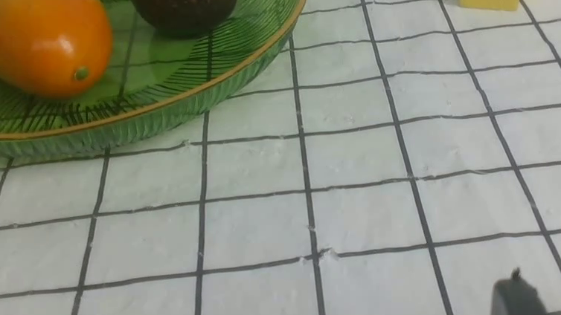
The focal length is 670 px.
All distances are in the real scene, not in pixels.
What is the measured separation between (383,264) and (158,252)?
0.317 feet

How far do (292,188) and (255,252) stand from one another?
0.137ft

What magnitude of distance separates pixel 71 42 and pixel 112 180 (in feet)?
0.248

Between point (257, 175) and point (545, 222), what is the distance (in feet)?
0.436

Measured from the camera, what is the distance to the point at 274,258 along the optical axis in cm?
28.5

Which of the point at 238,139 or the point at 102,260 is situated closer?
the point at 102,260

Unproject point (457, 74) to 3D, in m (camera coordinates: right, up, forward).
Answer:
(0.099, 0.046, 0.373)

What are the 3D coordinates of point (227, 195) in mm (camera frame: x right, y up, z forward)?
(-25, -18, 317)

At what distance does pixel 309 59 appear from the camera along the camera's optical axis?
400mm

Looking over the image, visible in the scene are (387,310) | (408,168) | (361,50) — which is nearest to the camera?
(387,310)

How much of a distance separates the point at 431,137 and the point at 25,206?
0.198 meters

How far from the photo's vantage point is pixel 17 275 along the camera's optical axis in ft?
0.963

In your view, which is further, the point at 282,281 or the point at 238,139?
the point at 238,139

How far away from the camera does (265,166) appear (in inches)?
12.99

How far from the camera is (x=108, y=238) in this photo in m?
0.304

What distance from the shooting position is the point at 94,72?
0.366 m

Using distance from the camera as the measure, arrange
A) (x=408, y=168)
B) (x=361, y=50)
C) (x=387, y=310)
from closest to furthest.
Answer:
(x=387, y=310) → (x=408, y=168) → (x=361, y=50)

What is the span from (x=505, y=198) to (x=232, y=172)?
12.9cm

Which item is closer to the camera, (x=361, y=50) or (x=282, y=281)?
(x=282, y=281)

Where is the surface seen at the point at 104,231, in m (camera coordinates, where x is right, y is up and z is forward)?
(-0.079, -0.033, 0.308)

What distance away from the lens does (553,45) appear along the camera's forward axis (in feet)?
1.262

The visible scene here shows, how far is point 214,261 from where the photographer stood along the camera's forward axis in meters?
0.287

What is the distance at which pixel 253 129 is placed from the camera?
1.158ft
